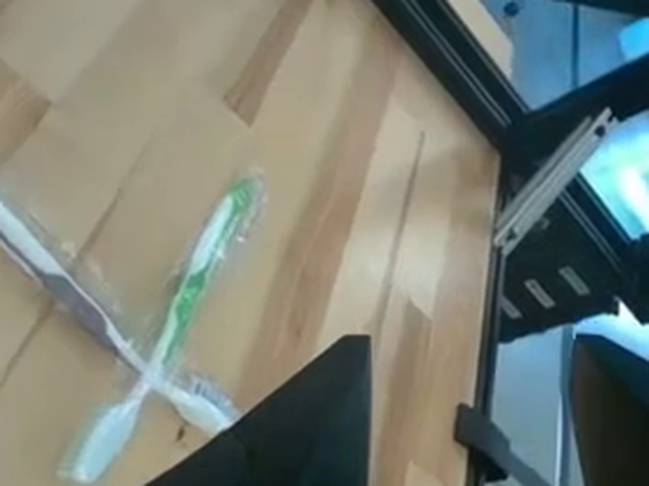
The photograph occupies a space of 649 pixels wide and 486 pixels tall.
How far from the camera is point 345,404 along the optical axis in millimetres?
81

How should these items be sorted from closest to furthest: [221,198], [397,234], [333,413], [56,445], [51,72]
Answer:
[333,413]
[56,445]
[51,72]
[221,198]
[397,234]

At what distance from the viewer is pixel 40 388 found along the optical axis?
0.29 m

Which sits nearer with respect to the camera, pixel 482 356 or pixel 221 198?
pixel 221 198

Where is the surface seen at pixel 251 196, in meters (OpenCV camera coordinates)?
(-0.039, -0.026, 0.413)

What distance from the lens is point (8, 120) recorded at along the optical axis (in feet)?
1.06

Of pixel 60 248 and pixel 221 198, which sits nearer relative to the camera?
pixel 60 248

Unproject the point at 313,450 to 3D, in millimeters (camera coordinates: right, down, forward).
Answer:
(-1, 19, 70)

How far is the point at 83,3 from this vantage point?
37.4 cm

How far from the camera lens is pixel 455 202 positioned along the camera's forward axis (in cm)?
57.8

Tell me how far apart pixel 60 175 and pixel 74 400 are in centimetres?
9.6

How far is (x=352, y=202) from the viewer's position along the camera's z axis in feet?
1.57

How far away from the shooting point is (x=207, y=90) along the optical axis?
0.42 metres

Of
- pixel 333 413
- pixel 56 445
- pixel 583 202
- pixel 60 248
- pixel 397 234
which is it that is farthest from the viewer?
pixel 583 202

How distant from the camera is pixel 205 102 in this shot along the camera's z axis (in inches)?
16.29

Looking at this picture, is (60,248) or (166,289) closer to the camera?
(60,248)

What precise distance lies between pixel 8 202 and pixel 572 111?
46.9 cm

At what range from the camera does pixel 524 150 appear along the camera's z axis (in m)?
0.65

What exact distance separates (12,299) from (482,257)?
0.38 metres

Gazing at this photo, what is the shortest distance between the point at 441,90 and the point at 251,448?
0.59 meters

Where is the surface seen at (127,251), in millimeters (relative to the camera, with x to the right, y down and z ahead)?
(-86, 3, 343)

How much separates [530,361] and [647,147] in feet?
7.58

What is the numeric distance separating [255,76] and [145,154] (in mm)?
110
